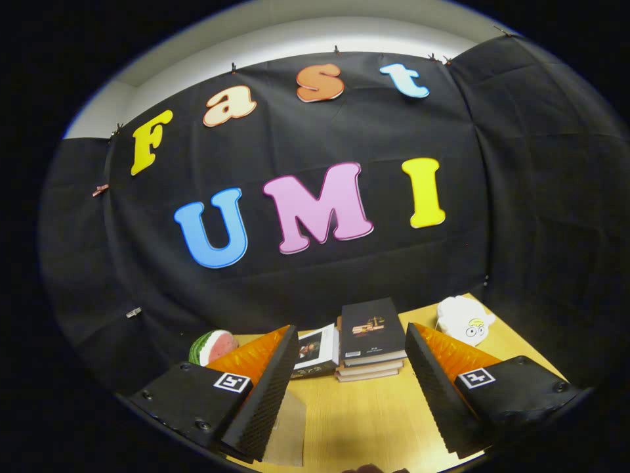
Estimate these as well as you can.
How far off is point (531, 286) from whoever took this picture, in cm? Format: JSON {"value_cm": 58.8}
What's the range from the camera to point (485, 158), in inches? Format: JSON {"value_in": 29.2}
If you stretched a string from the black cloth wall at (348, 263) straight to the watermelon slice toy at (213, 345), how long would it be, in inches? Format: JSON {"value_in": 24.9}
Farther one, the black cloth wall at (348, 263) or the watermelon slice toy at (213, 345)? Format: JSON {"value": "black cloth wall"}
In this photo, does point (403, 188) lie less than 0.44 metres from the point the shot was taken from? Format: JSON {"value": false}
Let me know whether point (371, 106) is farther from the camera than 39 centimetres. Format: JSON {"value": true}
